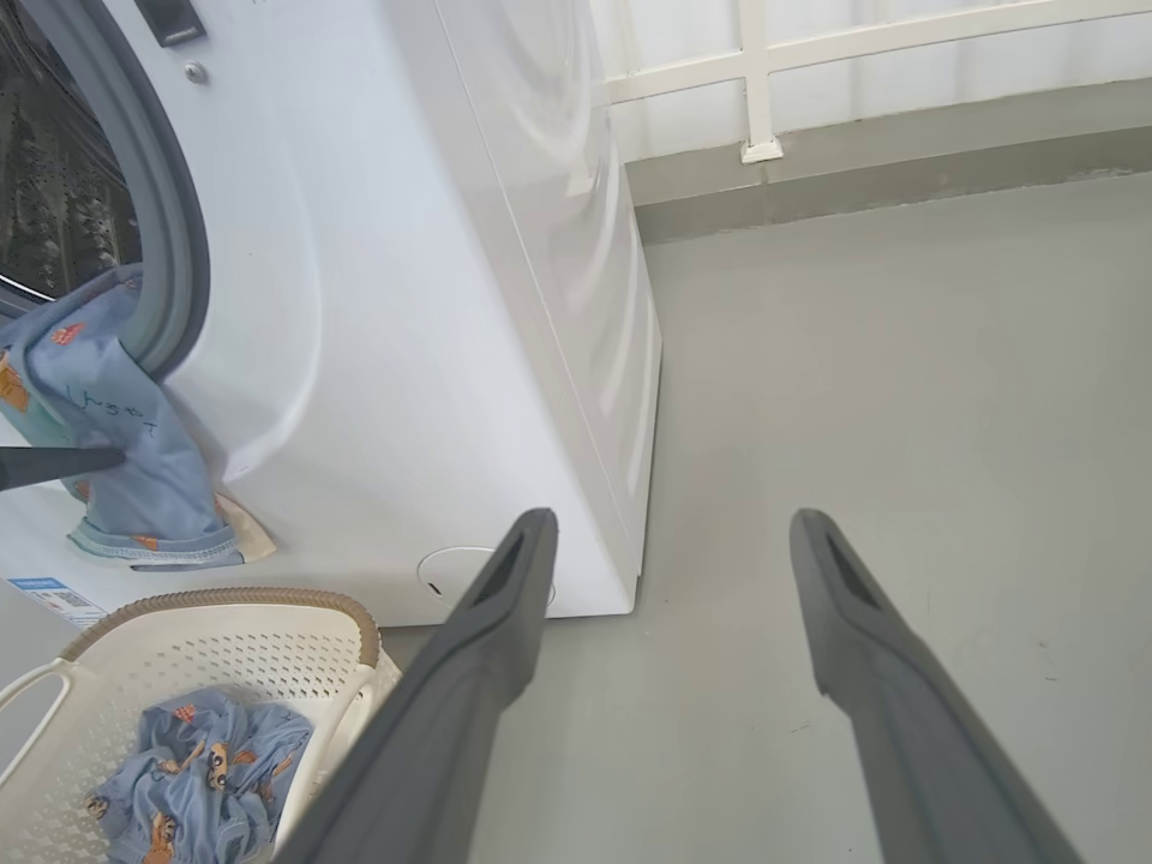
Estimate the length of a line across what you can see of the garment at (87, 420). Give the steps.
Real size ≈ 17.3 cm
Edges: (46, 304), (141, 569)
Apparent size = √((141 − 46)² + (569 − 304)²) = 282 px
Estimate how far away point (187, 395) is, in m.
0.358
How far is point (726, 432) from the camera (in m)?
0.634
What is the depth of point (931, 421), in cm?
58.5
